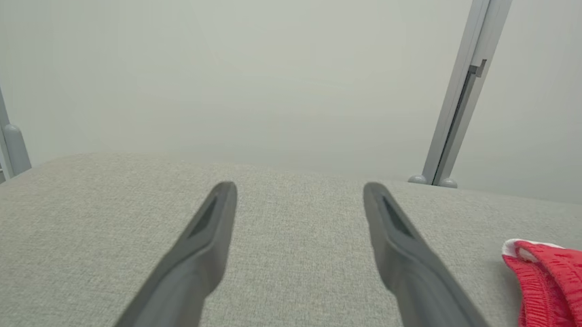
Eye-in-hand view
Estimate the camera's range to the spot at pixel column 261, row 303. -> 24.6 centimetres
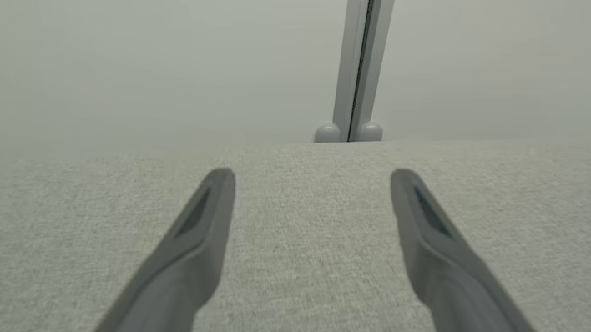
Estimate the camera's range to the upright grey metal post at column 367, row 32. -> 58.2 centimetres
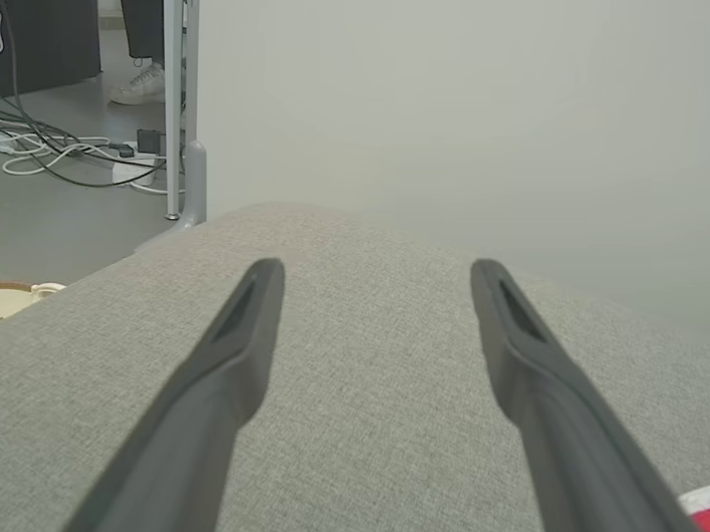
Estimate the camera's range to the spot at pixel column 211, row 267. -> 39.0 centimetres
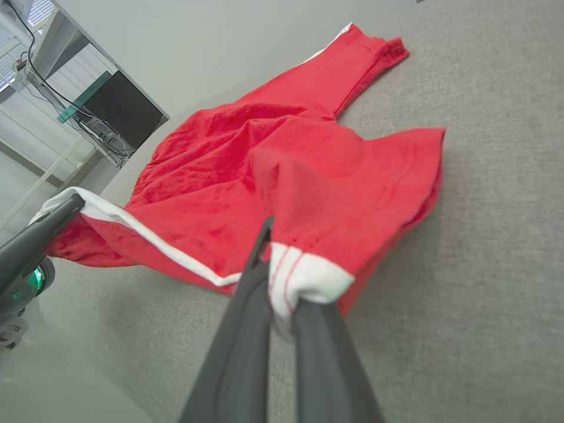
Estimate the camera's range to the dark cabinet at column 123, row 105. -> 229.7 centimetres
